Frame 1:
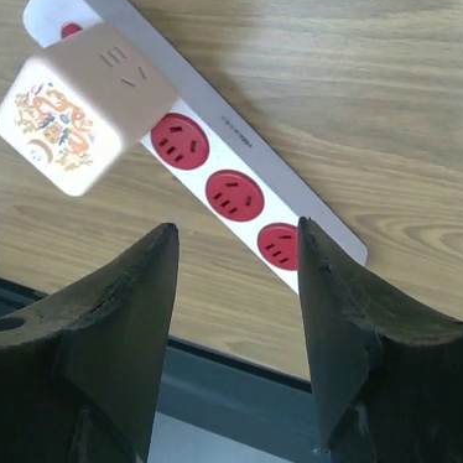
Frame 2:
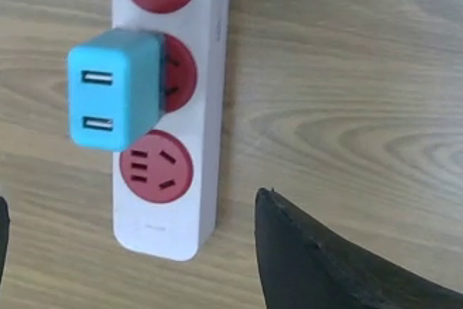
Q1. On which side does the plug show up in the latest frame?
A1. left

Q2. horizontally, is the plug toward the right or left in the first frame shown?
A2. left

